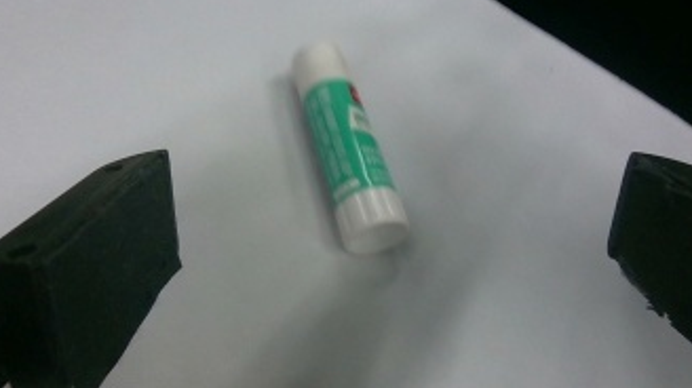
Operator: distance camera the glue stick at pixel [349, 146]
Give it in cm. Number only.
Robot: 17.5
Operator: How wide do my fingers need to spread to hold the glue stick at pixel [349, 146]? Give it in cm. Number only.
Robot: 2.6
